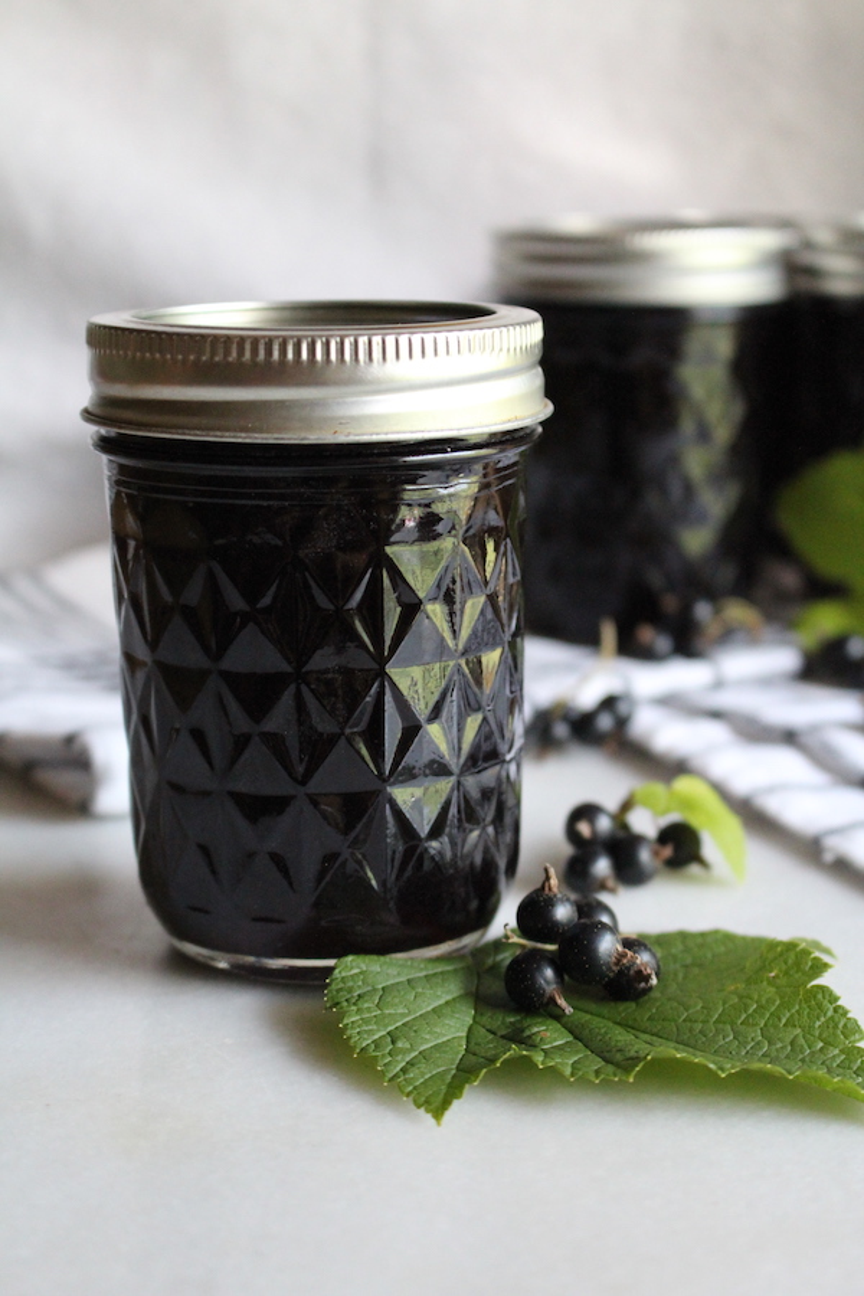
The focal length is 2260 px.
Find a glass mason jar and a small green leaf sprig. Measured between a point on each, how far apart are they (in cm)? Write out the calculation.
Glass mason jar: at (320, 619), depth ≈ 34.2 cm
Small green leaf sprig: at (694, 814), depth ≈ 41.0 cm
Difference in the image plane ≈ 7.3 cm
Depth difference = 41.0 - 34.2 = 6.8 cm
Straight-line distance = √(difference in the image plane² + depth difference²) = √(7.3² + 6.8²) = 10.0 cm
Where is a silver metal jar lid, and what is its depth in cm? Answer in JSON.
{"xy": [316, 370], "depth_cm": 32.9}
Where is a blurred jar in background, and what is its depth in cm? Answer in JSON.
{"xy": [648, 416], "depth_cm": 51.6}
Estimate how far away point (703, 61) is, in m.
0.603
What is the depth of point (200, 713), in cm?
35.3
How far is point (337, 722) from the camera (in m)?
0.348
